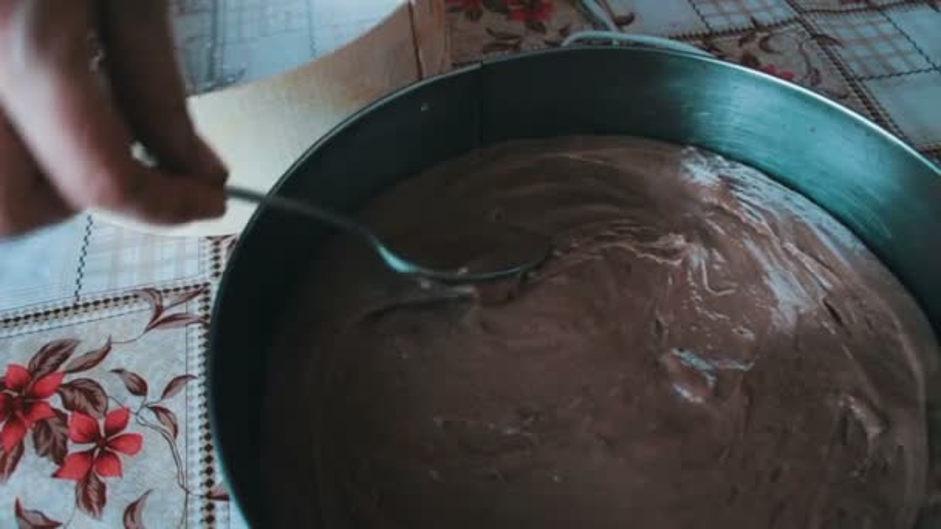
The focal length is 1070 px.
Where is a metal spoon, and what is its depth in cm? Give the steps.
Position in the image: (403, 263)
Endpoints: (226, 192), (530, 269)
Apparent size = √((530 - 226)² + (269 - 192)²) = 314 px
Physical size ≈ 10.8 cm
Distance from the camera = focal length · physical size / apparent size = 1070 · 10.8 / 314 = 36.8 cm
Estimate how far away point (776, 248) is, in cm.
37.8
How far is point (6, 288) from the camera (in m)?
0.41
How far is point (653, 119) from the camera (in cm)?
39.6
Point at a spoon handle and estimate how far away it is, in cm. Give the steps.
Position in the image: (301, 209)
Endpoints: (226, 187), (375, 235)
Apparent size = √((375 - 226)² + (235 - 187)²) = 157 px
Physical size ≈ 4.5 cm
Distance from the camera = focal length · physical size / apparent size = 1070 · 4.5 / 157 = 30.7 cm
